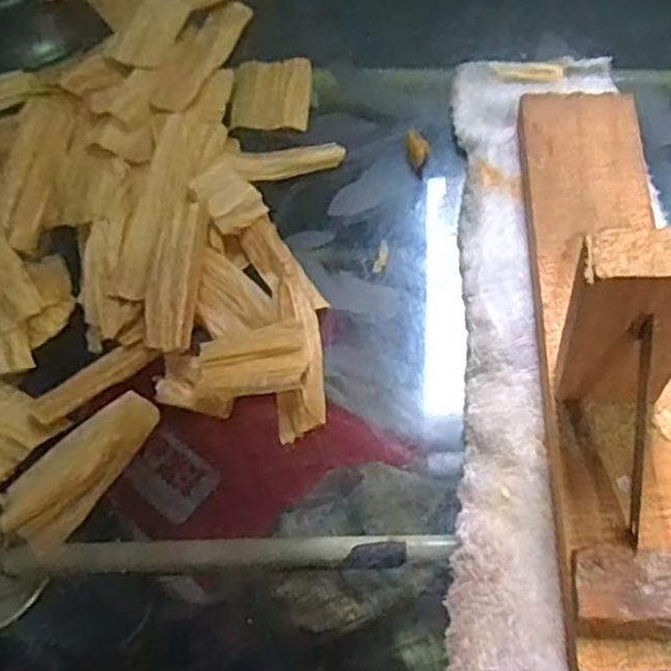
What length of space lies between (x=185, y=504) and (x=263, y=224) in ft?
0.97

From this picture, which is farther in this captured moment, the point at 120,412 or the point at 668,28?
the point at 668,28

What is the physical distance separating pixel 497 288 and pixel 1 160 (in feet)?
0.85

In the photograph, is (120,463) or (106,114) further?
(106,114)

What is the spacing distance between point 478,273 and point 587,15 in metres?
0.34

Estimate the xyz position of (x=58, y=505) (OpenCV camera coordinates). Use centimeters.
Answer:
(-11.2, 7.2, 32.7)

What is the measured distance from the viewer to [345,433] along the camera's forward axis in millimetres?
592

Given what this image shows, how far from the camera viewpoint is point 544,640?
0.27 m

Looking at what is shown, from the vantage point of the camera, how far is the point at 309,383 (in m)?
0.33

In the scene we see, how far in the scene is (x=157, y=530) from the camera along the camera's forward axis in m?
0.58

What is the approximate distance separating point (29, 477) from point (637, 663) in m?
0.26

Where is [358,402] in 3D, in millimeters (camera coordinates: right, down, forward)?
(22, 56, 599)

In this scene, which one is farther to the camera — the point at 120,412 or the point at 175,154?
the point at 175,154

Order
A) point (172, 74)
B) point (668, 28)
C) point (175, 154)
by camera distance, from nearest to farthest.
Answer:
point (175, 154), point (172, 74), point (668, 28)

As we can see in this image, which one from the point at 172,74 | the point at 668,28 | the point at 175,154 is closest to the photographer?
the point at 175,154

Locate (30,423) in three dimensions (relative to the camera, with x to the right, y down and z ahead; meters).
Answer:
(-0.128, 0.040, 0.344)

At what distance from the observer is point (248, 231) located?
0.37 meters

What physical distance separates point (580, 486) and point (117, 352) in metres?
0.21

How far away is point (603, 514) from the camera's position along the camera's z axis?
0.27 m

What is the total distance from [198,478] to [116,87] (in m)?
0.29

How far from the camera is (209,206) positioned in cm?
36.9

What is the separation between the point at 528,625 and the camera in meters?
0.28

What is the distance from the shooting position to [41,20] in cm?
52.5
